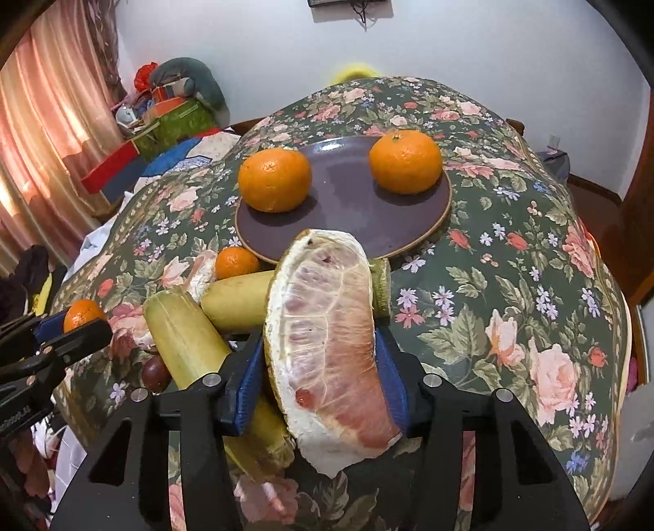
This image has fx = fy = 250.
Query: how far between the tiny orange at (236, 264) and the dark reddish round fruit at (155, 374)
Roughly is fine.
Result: 92mm or so.
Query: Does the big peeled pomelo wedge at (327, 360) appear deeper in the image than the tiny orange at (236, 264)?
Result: no
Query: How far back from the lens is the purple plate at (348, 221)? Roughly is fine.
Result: Depth: 202mm.
